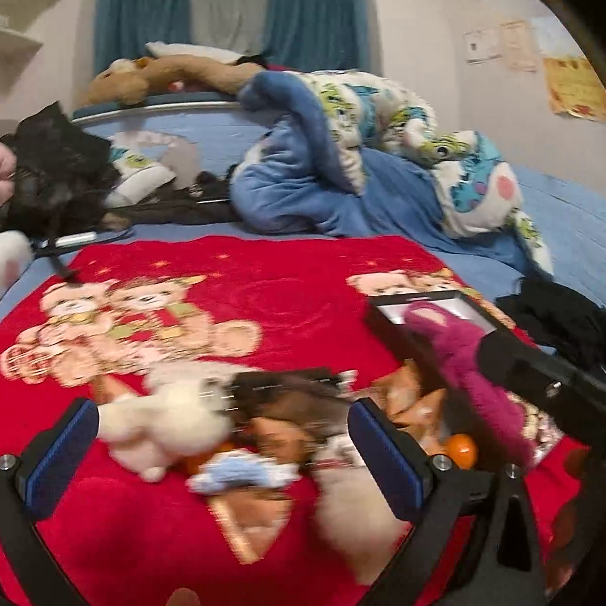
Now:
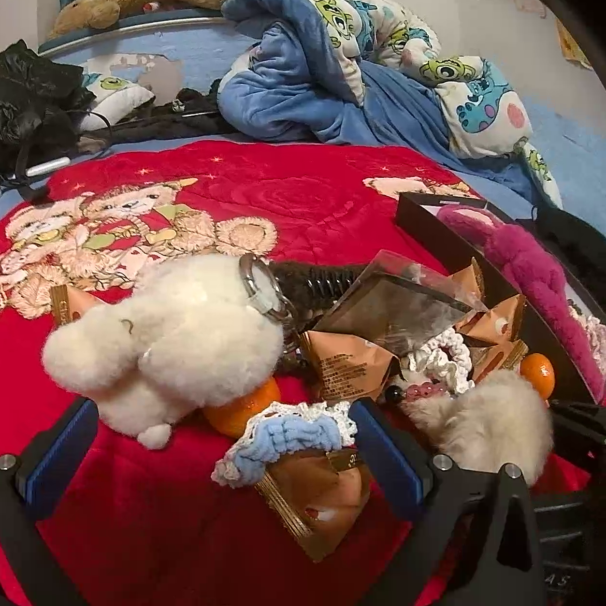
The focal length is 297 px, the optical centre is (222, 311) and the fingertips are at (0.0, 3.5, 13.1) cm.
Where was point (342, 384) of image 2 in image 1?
[271, 452]
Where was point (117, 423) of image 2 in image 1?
[128, 464]
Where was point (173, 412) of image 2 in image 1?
[165, 459]
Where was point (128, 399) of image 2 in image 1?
[137, 450]
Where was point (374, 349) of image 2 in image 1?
[296, 432]
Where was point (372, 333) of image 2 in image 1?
[301, 421]
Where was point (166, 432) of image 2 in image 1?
[161, 471]
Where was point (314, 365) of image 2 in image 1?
[257, 438]
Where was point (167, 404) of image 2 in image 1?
[162, 454]
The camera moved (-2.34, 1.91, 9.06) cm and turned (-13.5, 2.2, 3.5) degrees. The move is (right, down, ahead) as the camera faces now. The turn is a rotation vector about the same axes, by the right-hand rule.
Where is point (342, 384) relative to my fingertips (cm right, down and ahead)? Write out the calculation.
In image 1: (271, 452)
Lens distortion: large, but it mostly cancels out here
Without the rotation = (271, 452) rotated by (13.5, -2.2, -3.5) degrees = (262, 370)
Parallax in x = 262 - 342 = -80 px
Pixels from centre = 262 - 222 = 40 px
Depth = (focal length * move right - pixels from centre * move ahead) / parallax = (297 * (-2.34) - 40 * 9.06) / (-80) = (-694.98 - 362.4) / (-80) = -1057.38 / (-80) = 13.2 cm
Right of the camera: about 5.8 cm
Down from the camera: about 3.5 cm
From the fingertips = (right, down, depth) - fingertips = (5.8, 3.5, 13.2) - (0.0, 3.5, 13.1) = (5.8, 0.0, 0.1) cm
Would the fingertips close on that exact spot? no
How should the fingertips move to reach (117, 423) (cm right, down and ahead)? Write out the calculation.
In image 1: (128, 464)
Lens distortion: too large to triangulate
Estimated depth: about 12.4 cm
Right of the camera: about -4.9 cm
Down from the camera: about 5.2 cm
From the fingertips = (right, down, depth) - fingertips = (-4.9, 5.2, 12.4) - (0.0, 3.5, 13.1) = (-4.9, 1.7, -0.7) cm
Would the fingertips close on that exact spot? maybe
